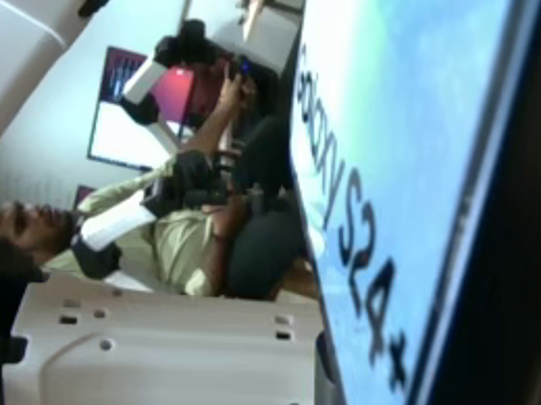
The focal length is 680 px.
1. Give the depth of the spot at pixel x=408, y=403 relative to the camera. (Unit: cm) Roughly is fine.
4 cm
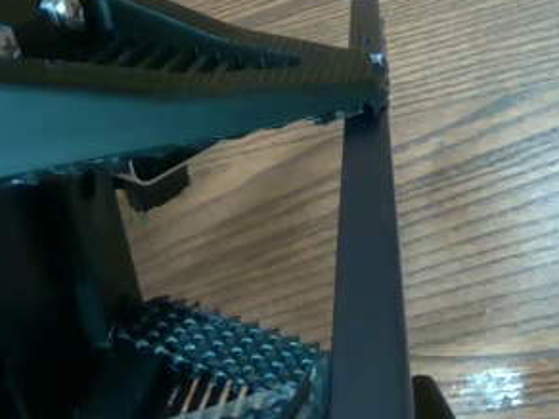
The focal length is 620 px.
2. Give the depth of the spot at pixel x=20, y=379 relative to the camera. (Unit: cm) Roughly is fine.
15 cm
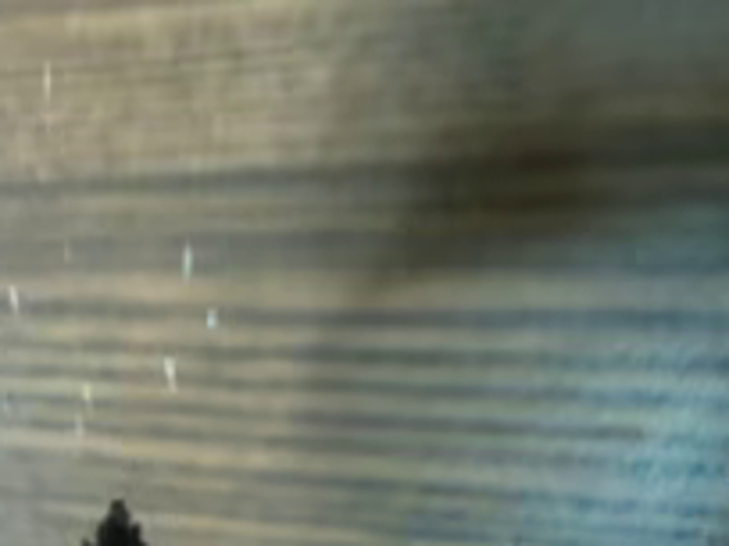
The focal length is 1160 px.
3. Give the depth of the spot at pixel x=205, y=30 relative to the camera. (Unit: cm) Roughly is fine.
11 cm
